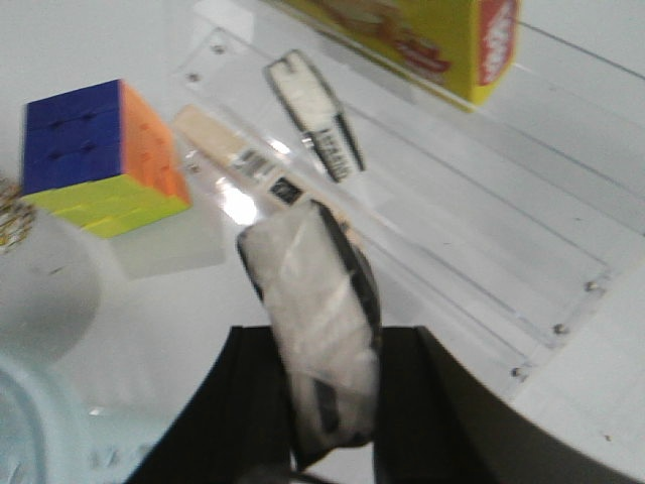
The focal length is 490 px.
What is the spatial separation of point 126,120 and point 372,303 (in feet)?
1.094

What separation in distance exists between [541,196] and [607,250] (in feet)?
0.194

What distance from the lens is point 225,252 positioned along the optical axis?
1.387ft

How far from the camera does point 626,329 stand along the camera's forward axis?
1.115 ft

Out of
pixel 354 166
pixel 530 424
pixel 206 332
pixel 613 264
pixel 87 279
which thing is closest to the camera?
pixel 530 424

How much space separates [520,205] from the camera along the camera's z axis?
384 mm

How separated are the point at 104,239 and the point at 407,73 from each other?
0.322 m

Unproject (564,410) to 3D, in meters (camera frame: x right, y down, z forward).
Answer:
(0.162, 0.119, 0.331)

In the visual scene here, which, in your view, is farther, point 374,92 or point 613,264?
point 374,92

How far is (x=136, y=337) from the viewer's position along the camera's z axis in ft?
1.360

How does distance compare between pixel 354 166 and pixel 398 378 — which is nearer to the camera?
pixel 398 378

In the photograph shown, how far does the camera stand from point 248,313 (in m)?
0.401

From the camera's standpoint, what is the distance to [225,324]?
40.2 centimetres

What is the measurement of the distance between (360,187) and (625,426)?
0.815 feet

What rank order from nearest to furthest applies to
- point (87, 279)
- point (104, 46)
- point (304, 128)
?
1. point (304, 128)
2. point (87, 279)
3. point (104, 46)

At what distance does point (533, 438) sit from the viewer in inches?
3.03

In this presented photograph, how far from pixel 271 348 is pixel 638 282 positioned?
0.335 metres

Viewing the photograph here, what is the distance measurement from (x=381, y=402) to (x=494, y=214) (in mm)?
323

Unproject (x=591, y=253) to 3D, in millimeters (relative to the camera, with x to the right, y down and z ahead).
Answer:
(196, 17, 361)

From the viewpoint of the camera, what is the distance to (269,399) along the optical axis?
0.090 m

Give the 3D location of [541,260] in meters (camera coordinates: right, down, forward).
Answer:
(0.163, 0.022, 0.367)

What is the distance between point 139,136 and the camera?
39.5cm
